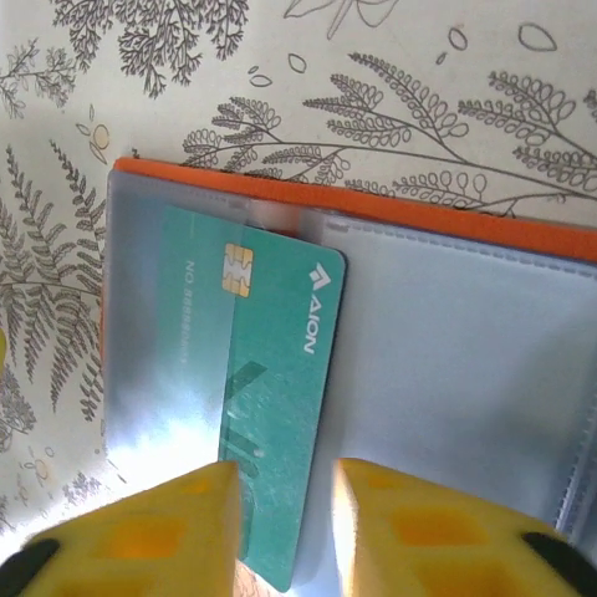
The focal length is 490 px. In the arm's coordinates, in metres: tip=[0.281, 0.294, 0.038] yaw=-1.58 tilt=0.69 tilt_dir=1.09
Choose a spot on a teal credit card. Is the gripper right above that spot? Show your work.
Teal credit card: pixel (282, 280)
Going straight down, the gripper lands at: (347, 439)
Offset right in the picture: about -0.016 m
Offset up in the picture: about 0.036 m
Picture right, in the arm's axes = (cos(yaw), sin(yaw)) = (cos(-1.58), sin(-1.58)) = (-0.009, -1.000)
Picture up, in the arm's axes = (-sin(yaw), cos(yaw)) = (1.000, -0.009)
Move = offset right * picture right + offset up * picture up = -0.016 * (-0.009, -1.000) + 0.036 * (1.000, -0.009) = (0.036, 0.016) m
Target = tip + move = (0.281, 0.294) + (0.036, 0.016) = (0.317, 0.310) m
Distance to move = sqrt(0.036^2 + 0.016^2) = 0.039 m
Lined up (within 0.02 m)? 0.039 >= 0.02, so no
